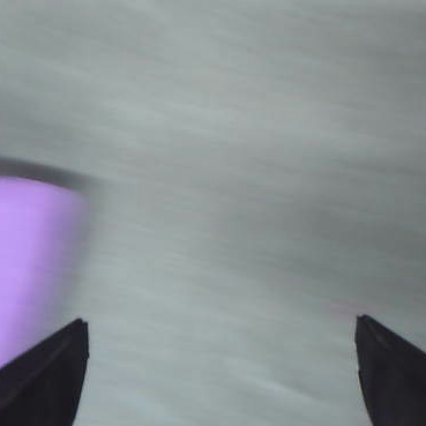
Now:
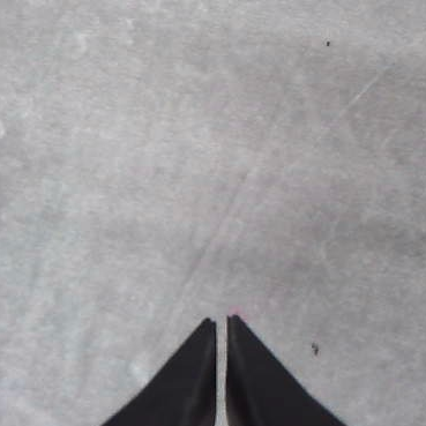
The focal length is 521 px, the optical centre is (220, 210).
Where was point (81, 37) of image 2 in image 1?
[184, 36]
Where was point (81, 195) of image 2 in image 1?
[200, 198]
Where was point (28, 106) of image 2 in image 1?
[141, 113]
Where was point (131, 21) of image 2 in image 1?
[235, 12]
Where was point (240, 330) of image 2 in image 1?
on the gripper
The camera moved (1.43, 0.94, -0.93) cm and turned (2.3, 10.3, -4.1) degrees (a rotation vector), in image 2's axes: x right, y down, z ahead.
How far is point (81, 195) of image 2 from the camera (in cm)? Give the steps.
Same point in image 1: (200, 198)
Lens distortion: small
Without the rotation = (200, 198) rotated by (-2.3, -10.3, 4.1) degrees = (105, 214)
Shift in x = 105 - 81 = 24 px
Pixels from centre = 105 - 220 = -115 px
Depth = (focal length * move right - pixels from centre * move ahead) / shift = (521 * 1.43 - (-115) * (-0.93)) / 24 = (745.03 - 106.95) / 24 = 638.08 / 24 = 26.6 cm
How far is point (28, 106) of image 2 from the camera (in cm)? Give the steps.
Same point in image 1: (141, 113)
Lens distortion: small
Without the rotation = (141, 113) rotated by (-2.3, -10.3, 4.1) degrees = (49, 122)
Shift in x = 49 - 28 = 21 px
Pixels from centre = 49 - 220 = -171 px
Depth = (focal length * move right - pixels from centre * move ahead) / shift = (521 * 1.43 - (-171) * (-0.93)) / 21 = (745.03 - 159.03) / 21 = 586 / 21 = 27.9 cm
